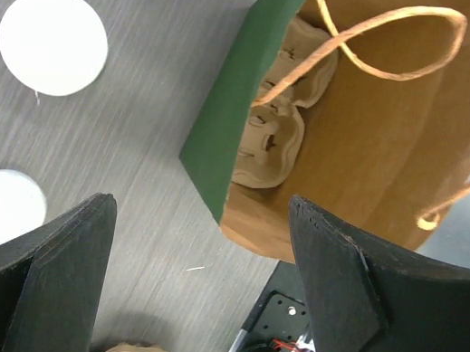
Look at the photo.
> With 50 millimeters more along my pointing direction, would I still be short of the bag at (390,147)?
yes
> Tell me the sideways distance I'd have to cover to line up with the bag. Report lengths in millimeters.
From here, 144 millimeters right.
